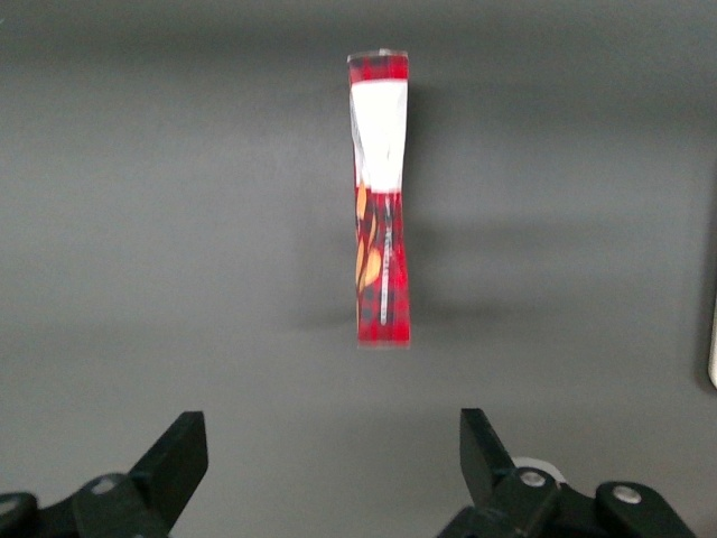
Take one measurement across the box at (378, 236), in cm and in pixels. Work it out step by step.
Physical span ~ 21.1 cm
Endpoints: (377, 51), (380, 345)
Span in pixels = sqrt((380 - 377)**2 + (345 - 51)**2) = 294 px
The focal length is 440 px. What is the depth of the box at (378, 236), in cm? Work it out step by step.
Distance = focal length * physical span / span in pixels = 440 * 21.1 / 294 = 31.6 cm
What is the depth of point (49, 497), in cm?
49.0
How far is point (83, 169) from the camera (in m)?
0.407
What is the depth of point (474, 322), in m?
0.430
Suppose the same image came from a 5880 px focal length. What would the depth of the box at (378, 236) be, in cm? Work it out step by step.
Distance = focal length * physical span / span in pixels = 5880 * 21.1 / 294 = 422.0 cm
